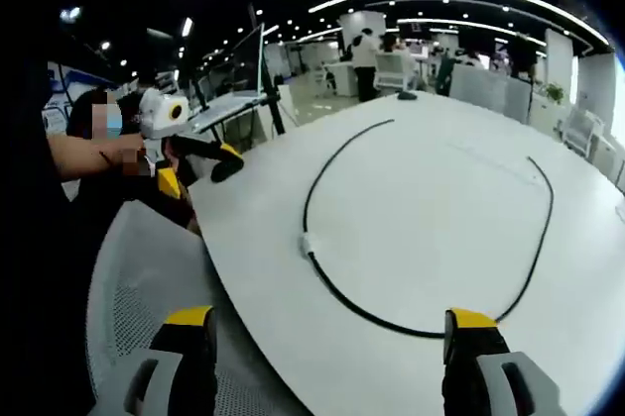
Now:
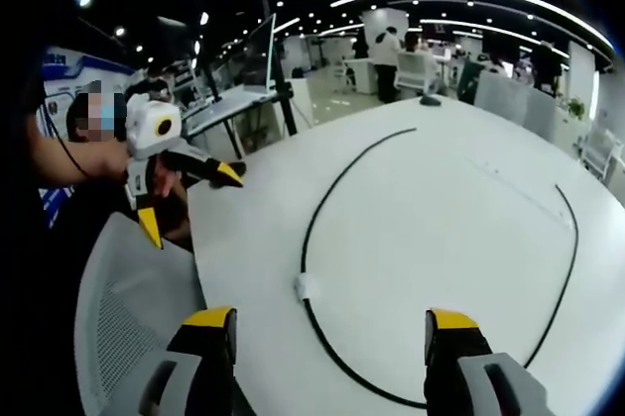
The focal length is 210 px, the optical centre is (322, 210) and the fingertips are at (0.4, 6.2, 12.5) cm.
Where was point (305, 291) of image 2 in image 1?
[310, 246]
